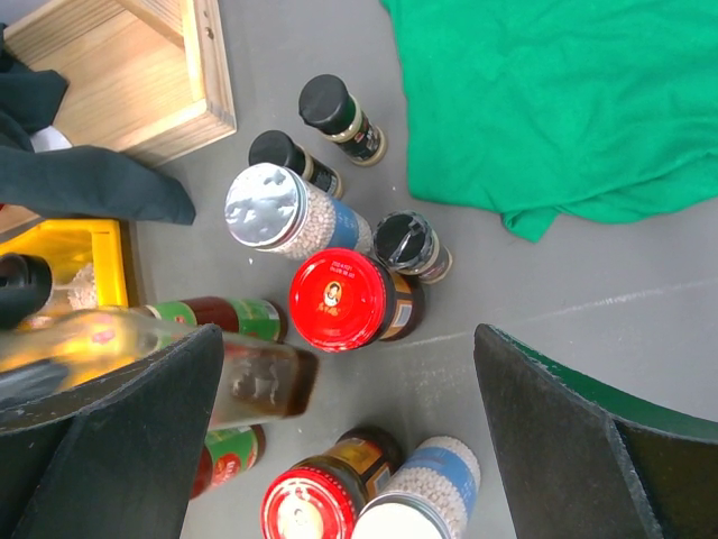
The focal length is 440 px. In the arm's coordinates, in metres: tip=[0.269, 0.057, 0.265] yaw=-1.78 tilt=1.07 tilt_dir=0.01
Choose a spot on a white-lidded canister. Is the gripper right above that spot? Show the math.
White-lidded canister: pixel (427, 502)
Going straight down, the gripper lands at: (458, 339)
Gap right in the picture ≈ -0.001 m
Gap up in the picture ≈ -0.093 m
Picture right, in the arm's axes = (cos(yaw), sin(yaw)) = (cos(-1.78), sin(-1.78)) = (-0.208, -0.978)
Picture up, in the arm's axes = (-sin(yaw), cos(yaw)) = (0.978, -0.208)
Move = gap right · picture right + gap up · picture up = -0.001 · (-0.208, -0.978) + (-0.093) · (0.978, -0.208) = (-0.091, 0.020) m
New position = tip + move = (0.269, 0.057) + (-0.091, 0.020) = (0.178, 0.077) m
Distance to move = √((-0.091)² + 0.020²) = 0.093 m
Lined up (within 0.02 m)? 0.093 ≥ 0.02, so no
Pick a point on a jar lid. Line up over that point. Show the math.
Jar lid: pixel (338, 294)
Going straight down, the gripper lands at: (458, 339)
Gap right in the picture ≈ -0.054 m
Gap up in the picture ≈ 0.027 m
Picture right, in the arm's axes = (cos(yaw), sin(yaw)) = (cos(-1.78), sin(-1.78)) = (-0.208, -0.978)
Picture up, in the arm's axes = (-sin(yaw), cos(yaw)) = (0.978, -0.208)
Move = gap right · picture right + gap up · picture up = -0.054 · (-0.208, -0.978) + 0.027 · (0.978, -0.208) = (0.038, 0.047) m
New position = tip + move = (0.269, 0.057) + (0.038, 0.047) = (0.307, 0.104) m
Distance to move = √(0.038² + 0.047²) = 0.060 m
Lined up to begin with (within 0.02 m)? 0.060 ≥ 0.02, so no
